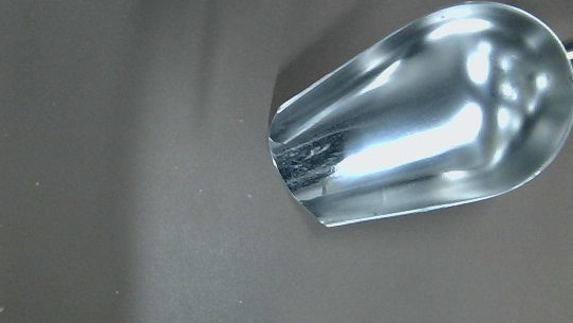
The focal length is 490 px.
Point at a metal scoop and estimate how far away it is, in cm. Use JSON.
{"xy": [455, 109], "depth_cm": 24.7}
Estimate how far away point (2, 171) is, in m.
0.260
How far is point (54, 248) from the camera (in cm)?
26.9
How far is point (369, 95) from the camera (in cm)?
24.7
